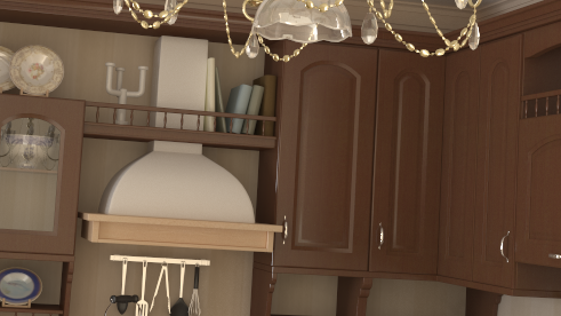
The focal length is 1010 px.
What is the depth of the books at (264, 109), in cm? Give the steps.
Edge pixels: (265, 74), (265, 136)
Physical size ≈ 25.8 cm
Size in pixels = 136 − 74 = 62 px
Distance = focal length × physical size / size in pixels = 1010 × 25.8 / 62 = 420.3 cm
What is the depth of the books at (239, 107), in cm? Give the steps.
Edge pixels: (242, 84), (230, 132)
Physical size ≈ 20.8 cm
Size in pixels = √((242 − 230)² + (132 − 84)²) = 49 px
Distance = focal length × physical size / size in pixels = 1010 × 20.8 / 49 = 428.7 cm
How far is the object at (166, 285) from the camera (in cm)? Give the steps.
Edge pixels: (165, 260), (170, 315)
Physical size ≈ 22.8 cm
Size in pixels = √((170 − 165)² + (315 − 260)²) = 55 px
Distance = focal length × physical size / size in pixels = 1010 × 22.8 / 55 = 418.7 cm
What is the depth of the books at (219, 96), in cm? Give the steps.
Edge pixels: (215, 60), (223, 132)
Physical size ≈ 30.4 cm
Size in pixels = √((223 − 215)² + (132 − 60)²) = 72 px
Distance = focal length × physical size / size in pixels = 1010 × 30.4 / 72 = 426.4 cm
